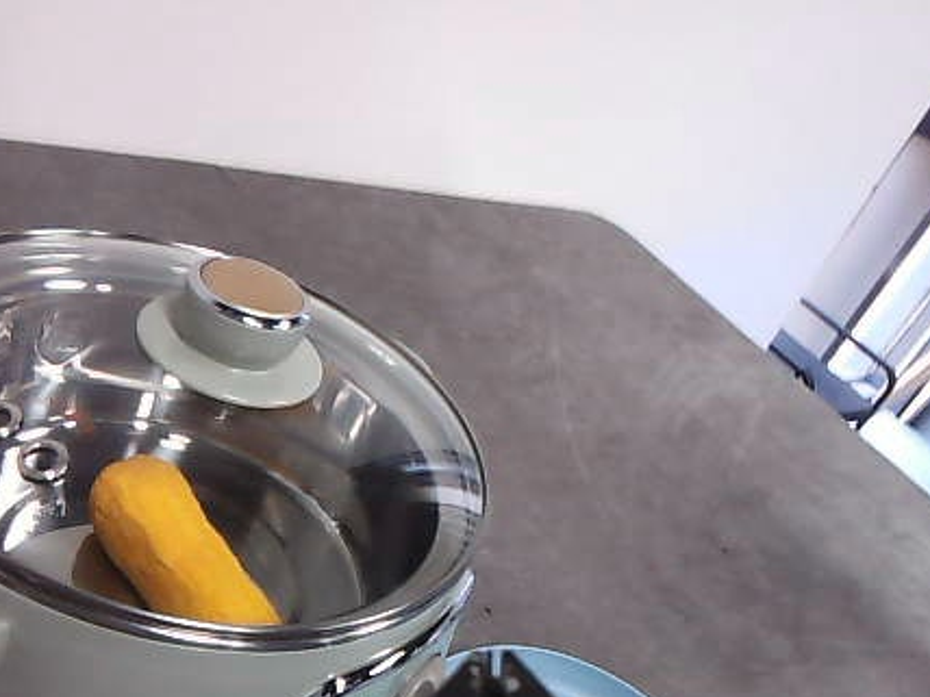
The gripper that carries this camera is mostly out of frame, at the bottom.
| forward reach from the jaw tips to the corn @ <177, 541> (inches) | 10 |
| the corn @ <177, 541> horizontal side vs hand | left |
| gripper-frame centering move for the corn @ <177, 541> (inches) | left 5, then down 3 |
